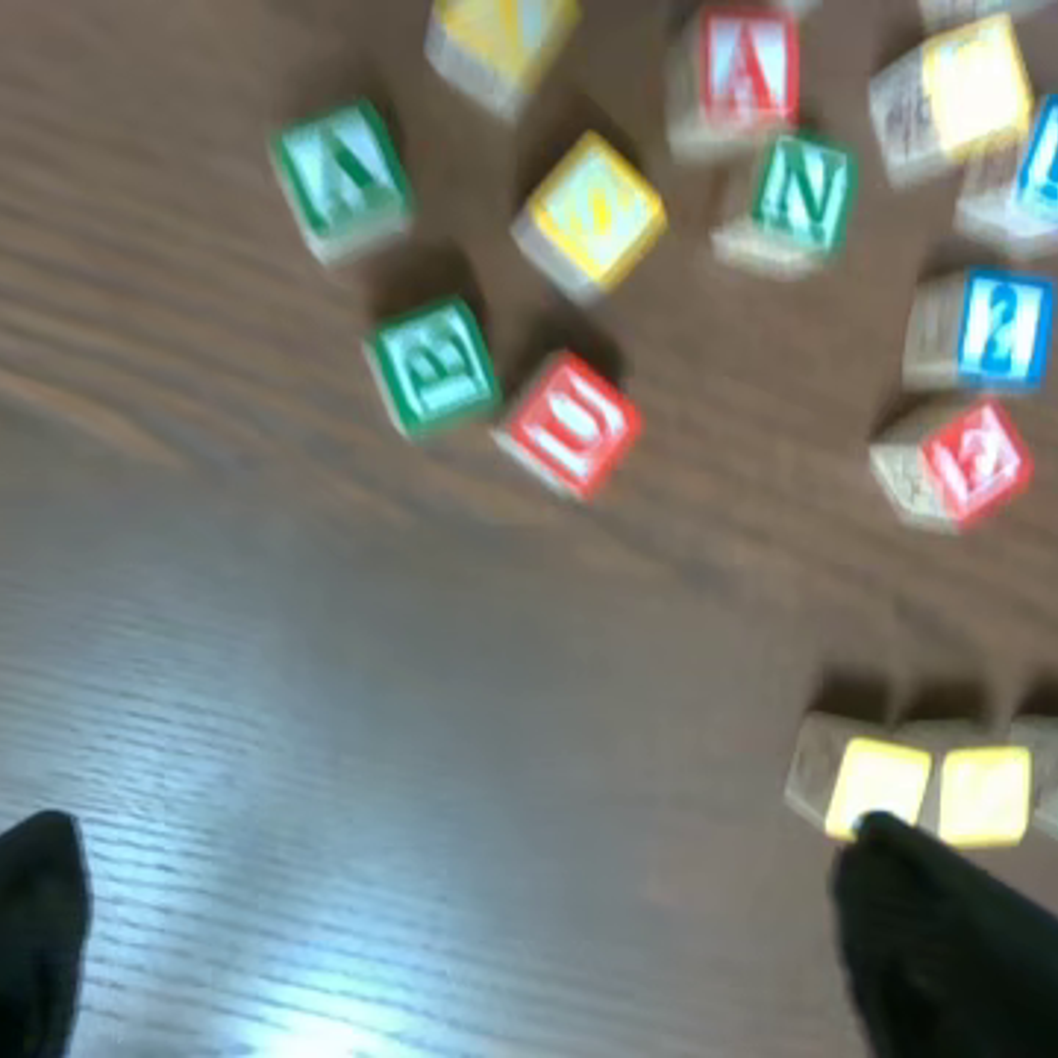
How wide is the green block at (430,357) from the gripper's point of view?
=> 3.3 cm, roughly.
